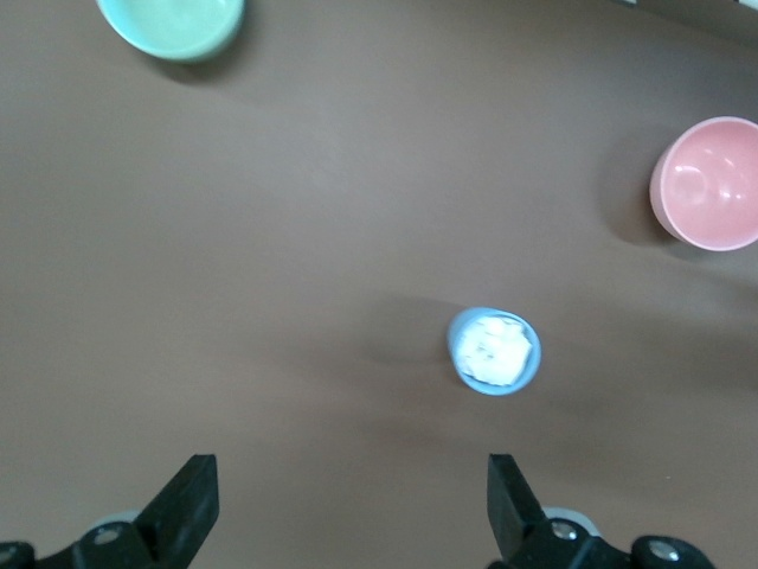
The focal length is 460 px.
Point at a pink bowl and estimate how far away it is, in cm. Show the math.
Position in the image: (710, 183)
Edge pixels: (702, 121), (702, 248)
Span in the image = 248 - 121 = 127 px
Actual span ~ 12.8 cm
Distance = focal length * actual span / span in the image = 460 * 12.8 / 127 = 46.4 cm
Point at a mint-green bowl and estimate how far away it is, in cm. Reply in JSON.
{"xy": [172, 24], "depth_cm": 46.8}
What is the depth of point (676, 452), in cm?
54.6
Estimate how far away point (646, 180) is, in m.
0.514
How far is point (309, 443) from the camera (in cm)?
53.2
